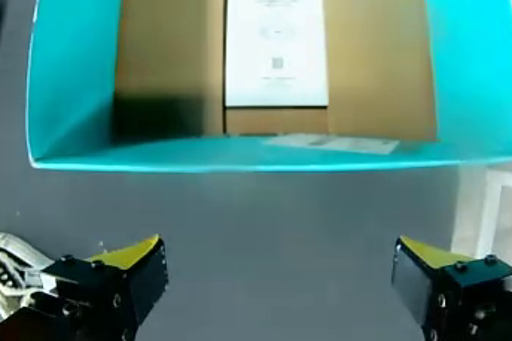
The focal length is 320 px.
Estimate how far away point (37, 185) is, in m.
0.35
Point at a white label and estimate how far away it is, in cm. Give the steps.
Pixel: (276, 55)
Edge pixels: (226, 39), (325, 39)
Size in the image = 325 - 226 = 99 px
Real size ≈ 11.3 cm
Distance from the camera = focal length × real size / size in the image = 320 × 11.3 / 99 = 36.5 cm
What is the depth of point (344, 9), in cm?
34.6
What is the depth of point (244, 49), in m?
0.35
